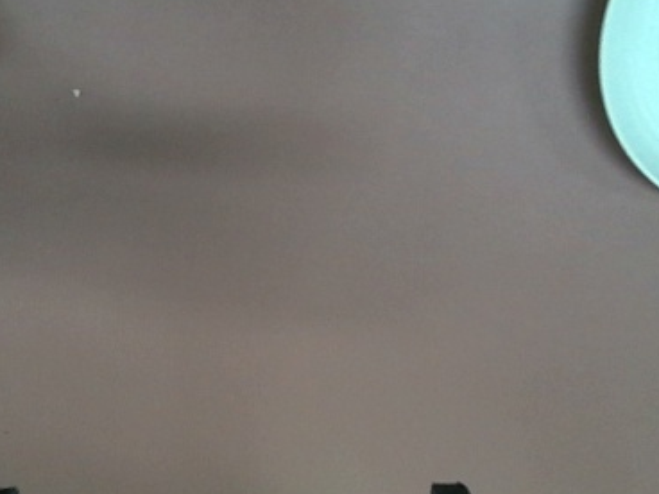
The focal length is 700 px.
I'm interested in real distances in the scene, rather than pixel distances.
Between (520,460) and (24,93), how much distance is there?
1.519ft

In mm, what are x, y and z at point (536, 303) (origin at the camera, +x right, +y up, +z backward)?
(142, -39, -492)

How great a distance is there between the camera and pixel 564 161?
444 mm

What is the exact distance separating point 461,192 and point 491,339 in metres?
0.12

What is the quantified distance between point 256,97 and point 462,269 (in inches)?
7.18

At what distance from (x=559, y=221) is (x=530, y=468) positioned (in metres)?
0.21

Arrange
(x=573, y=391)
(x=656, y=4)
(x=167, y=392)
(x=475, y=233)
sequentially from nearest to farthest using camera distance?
(x=656, y=4), (x=475, y=233), (x=573, y=391), (x=167, y=392)

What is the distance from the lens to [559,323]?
19.54 inches

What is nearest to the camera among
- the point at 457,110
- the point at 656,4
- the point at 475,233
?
the point at 656,4

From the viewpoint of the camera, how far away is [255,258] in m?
0.50

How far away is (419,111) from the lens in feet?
1.44

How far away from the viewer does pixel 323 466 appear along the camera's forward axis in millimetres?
586

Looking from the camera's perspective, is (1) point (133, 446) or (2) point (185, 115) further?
(1) point (133, 446)

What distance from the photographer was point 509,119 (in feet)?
1.43

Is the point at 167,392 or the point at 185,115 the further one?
the point at 167,392

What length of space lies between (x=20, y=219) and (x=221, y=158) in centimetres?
17.1

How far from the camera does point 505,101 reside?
0.43 metres

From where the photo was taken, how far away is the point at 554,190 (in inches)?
17.85

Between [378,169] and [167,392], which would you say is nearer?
[378,169]

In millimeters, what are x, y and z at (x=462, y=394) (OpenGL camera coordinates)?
(100, -112, -535)

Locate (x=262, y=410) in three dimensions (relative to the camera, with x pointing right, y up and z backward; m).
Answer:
(-0.056, -0.134, -0.567)

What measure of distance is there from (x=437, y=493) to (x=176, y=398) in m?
0.46

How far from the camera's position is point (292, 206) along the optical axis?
0.48 metres
